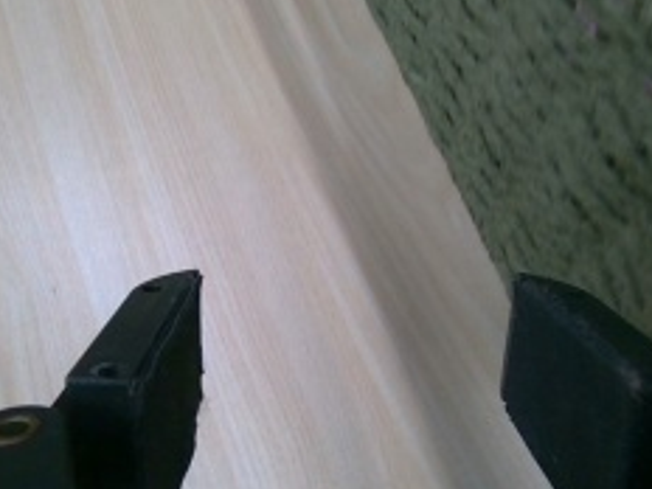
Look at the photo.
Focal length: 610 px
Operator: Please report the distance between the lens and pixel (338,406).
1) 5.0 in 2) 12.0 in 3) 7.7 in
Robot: 3
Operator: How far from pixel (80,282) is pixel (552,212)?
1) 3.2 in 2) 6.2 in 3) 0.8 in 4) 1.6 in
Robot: 2
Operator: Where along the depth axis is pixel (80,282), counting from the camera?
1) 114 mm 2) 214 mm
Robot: 2
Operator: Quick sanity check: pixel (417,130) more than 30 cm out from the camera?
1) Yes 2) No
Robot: 2
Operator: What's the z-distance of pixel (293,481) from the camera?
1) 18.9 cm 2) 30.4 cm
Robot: 1
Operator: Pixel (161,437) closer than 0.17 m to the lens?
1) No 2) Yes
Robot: 2
